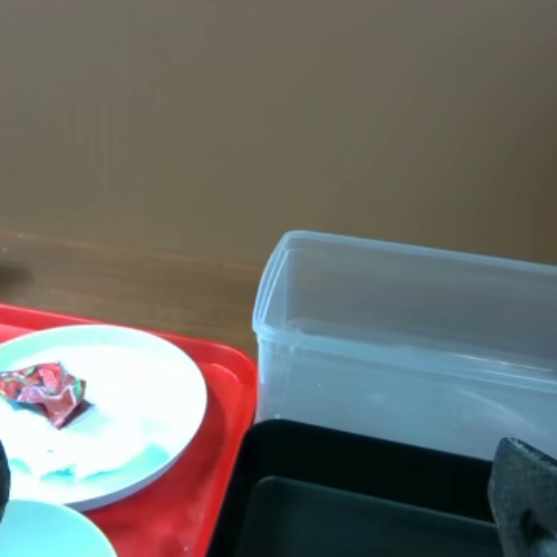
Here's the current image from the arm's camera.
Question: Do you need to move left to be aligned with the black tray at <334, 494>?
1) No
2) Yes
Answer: 1

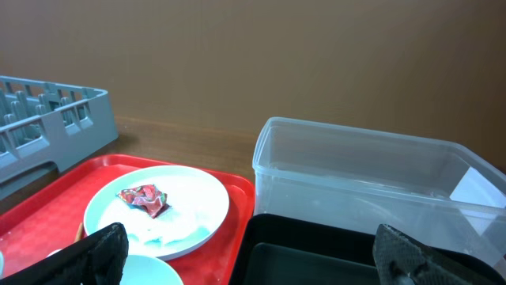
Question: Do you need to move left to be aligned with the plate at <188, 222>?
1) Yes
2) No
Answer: 1

